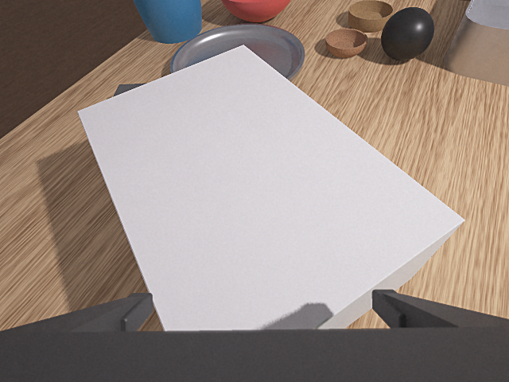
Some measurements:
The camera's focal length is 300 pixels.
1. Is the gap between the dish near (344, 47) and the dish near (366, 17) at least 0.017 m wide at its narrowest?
yes
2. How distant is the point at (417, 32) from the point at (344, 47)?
about 0.108 m
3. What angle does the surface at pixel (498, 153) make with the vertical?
about 90°
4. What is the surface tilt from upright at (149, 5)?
about 4°
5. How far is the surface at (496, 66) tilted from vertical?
about 0°
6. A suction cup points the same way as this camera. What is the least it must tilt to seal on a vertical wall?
about 53°
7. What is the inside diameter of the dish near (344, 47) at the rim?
about 0.056 m
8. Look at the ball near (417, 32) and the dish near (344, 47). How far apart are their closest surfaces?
about 0.019 m
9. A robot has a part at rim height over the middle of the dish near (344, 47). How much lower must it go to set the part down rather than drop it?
about 0.016 m
